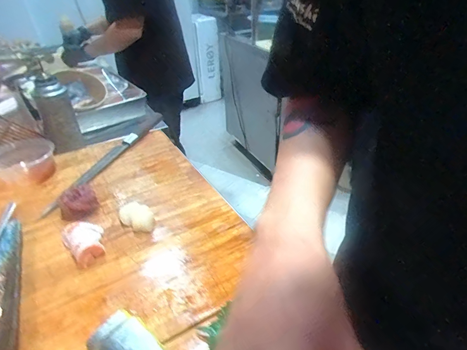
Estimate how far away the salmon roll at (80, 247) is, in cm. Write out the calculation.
Endpoints: (83, 221), (83, 268)
Real size ≈ 6.4 cm
Size in pixels = 268 - 221 = 47 px
Focal length ≈ 310 px
Distance = focal length · real size / size in pixels = 310 · 6.4 / 47 = 42.2 cm
